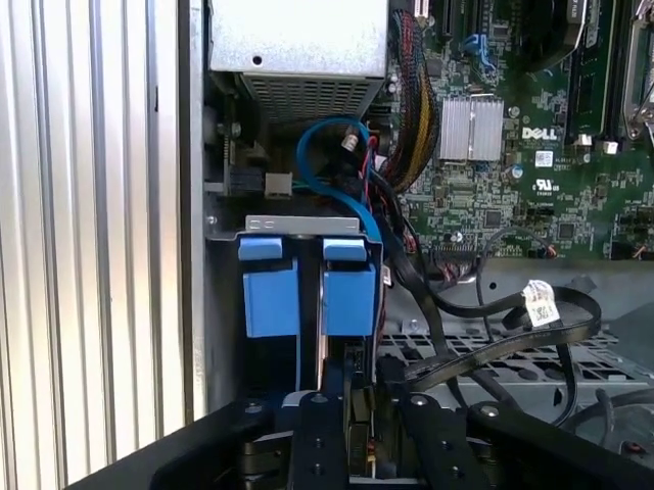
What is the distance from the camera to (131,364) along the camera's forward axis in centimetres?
32.2

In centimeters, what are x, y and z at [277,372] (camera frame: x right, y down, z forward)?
(-3.3, 7.9, 26.1)

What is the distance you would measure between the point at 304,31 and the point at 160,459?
135 mm

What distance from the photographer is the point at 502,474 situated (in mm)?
96

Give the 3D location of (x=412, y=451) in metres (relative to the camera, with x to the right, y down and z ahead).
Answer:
(0.020, 0.048, 0.096)

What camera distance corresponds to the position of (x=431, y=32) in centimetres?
27.9

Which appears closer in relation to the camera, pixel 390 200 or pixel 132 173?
pixel 390 200

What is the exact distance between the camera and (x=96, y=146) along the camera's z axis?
301 mm

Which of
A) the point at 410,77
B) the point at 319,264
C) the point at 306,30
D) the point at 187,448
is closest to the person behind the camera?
the point at 187,448

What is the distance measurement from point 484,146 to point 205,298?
22.3cm

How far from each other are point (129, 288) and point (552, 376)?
30.2 centimetres

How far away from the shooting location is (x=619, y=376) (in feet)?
0.789

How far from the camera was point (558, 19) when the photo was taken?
0.737 feet

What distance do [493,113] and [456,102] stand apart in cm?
2.7

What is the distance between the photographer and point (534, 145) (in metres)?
0.293

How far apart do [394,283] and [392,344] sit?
49 millimetres

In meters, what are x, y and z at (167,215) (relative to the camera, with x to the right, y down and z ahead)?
(-0.124, -0.026, 0.310)

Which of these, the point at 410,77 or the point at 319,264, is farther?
the point at 410,77

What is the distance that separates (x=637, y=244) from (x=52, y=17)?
18.32 inches

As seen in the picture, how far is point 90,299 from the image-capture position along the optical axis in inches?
12.37

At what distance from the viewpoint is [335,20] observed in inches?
5.50

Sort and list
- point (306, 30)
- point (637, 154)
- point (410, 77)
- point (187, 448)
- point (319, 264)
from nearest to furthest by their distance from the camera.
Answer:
point (187, 448), point (306, 30), point (319, 264), point (410, 77), point (637, 154)
